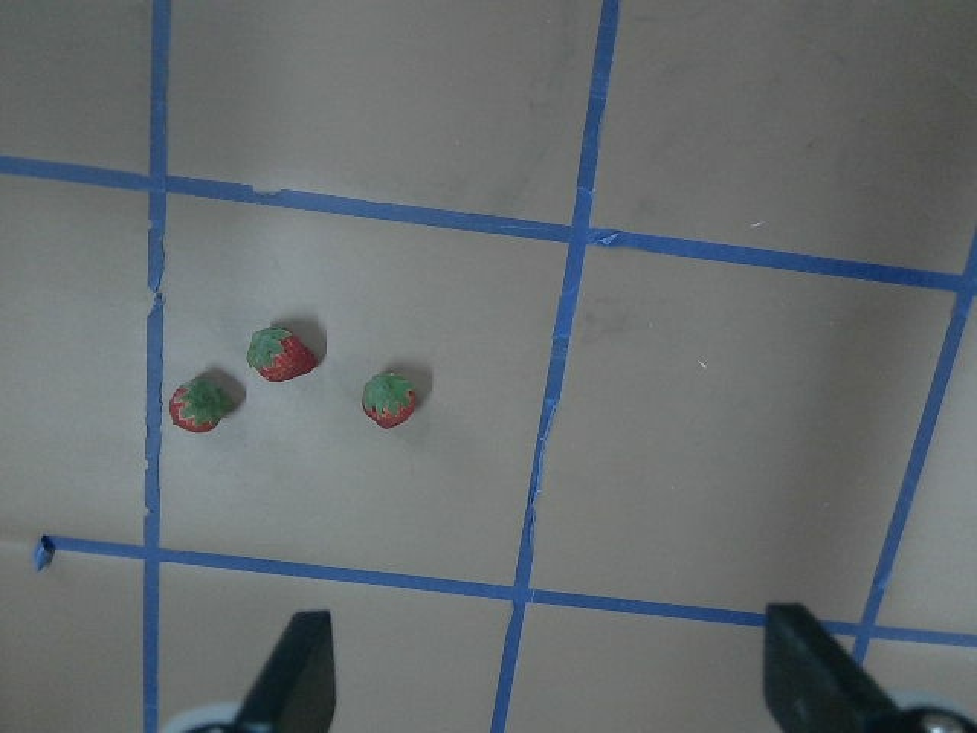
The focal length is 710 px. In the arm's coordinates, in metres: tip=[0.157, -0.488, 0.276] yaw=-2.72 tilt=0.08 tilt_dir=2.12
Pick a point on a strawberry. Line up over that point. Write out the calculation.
Strawberry: pixel (280, 358)
Spot straight below the gripper: (510, 379)
Gap right in the picture ~ -0.130 m
Gap up in the picture ~ 0.022 m
Picture right, in the arm's axes = (cos(yaw), sin(yaw)) = (cos(-2.72), sin(-2.72)) = (-0.912, -0.409)
Picture up, in the arm's axes = (-sin(yaw), cos(yaw)) = (0.409, -0.912)
Move = gap right * picture right + gap up * picture up = -0.130 * (-0.912, -0.409) + 0.022 * (0.409, -0.912) = (0.128, 0.033) m
New position = tip + move = (0.157, -0.488) + (0.128, 0.033) = (0.285, -0.455) m
Length of the move = sqrt(0.128**2 + 0.033**2) = 0.132 m
Already lined up (within 0.02 m)? 0.132 >= 0.02, so no
